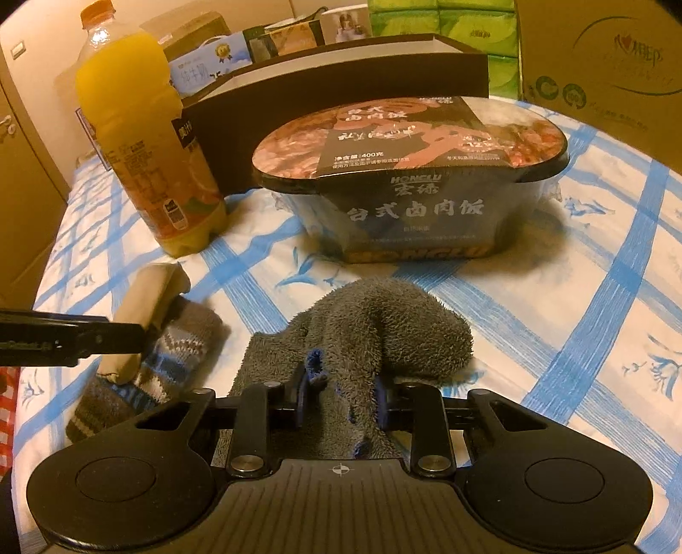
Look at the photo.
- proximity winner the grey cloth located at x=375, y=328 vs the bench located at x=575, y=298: the grey cloth
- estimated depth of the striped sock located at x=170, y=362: 178 mm
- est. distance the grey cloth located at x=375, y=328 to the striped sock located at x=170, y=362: 136 mm
